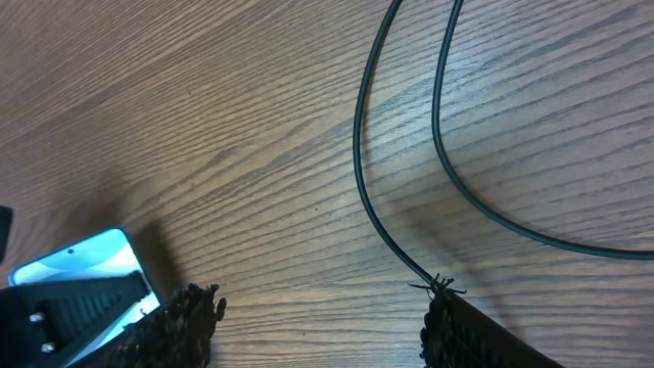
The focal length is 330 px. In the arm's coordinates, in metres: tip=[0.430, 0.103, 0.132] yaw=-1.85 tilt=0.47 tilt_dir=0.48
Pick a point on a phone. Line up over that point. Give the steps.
Phone: pixel (100, 257)
Going straight down, the gripper lands at: (392, 215)
Error right in the picture ≈ -0.221 m
Error up in the picture ≈ -0.042 m
Picture right, in the arm's axes = (cos(yaw), sin(yaw)) = (cos(-1.85), sin(-1.85)) = (-0.276, -0.961)
Picture up, in the arm's axes = (-sin(yaw), cos(yaw)) = (0.961, -0.276)
Move = error right * picture right + error up * picture up = -0.221 * (-0.276, -0.961) + (-0.042) * (0.961, -0.276) = (0.021, 0.224) m
Target = tip + move = (0.430, 0.103) + (0.021, 0.224) = (0.451, 0.327) m
Length of the move = sqrt(0.021^2 + 0.224^2) = 0.225 m
Lined up already (within 0.02 m)? 0.225 >= 0.02, so no
